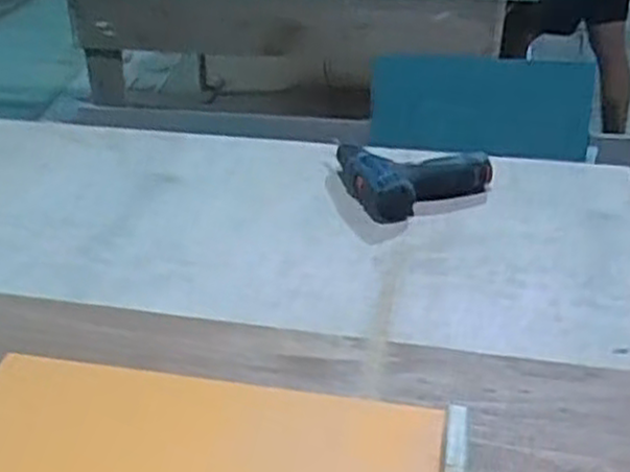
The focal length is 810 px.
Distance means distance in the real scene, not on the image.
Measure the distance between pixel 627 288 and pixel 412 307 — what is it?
243mm

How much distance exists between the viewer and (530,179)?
1131mm

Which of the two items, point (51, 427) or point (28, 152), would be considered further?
point (28, 152)

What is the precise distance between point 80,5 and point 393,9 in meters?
0.82

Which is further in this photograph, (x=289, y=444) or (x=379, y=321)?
(x=379, y=321)

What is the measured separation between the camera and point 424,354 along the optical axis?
2.723ft

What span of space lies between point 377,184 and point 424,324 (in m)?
0.24

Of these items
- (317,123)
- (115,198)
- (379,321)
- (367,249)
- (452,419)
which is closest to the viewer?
(452,419)

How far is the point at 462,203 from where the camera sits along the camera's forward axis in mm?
1089

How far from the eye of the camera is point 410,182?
1.06m

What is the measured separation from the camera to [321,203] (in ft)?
3.62

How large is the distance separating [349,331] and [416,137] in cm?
138.1

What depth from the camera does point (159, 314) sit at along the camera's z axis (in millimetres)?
886

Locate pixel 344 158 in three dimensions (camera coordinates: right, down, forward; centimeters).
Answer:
(4.1, -10.9, 113.0)

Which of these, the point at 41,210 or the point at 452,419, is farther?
the point at 41,210

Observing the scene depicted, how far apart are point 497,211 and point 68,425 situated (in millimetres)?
620

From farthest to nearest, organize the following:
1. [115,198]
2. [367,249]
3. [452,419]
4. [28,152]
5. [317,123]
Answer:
1. [317,123]
2. [28,152]
3. [115,198]
4. [367,249]
5. [452,419]

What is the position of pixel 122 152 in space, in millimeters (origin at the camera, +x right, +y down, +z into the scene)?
(-293, -127, 1218)

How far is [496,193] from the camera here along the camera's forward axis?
110.6cm

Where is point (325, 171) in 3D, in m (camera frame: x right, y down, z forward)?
(0.015, -0.092, 1.157)

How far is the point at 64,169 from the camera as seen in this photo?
1.18 meters

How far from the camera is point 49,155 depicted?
48.19 inches

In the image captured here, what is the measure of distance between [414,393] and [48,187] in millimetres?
633
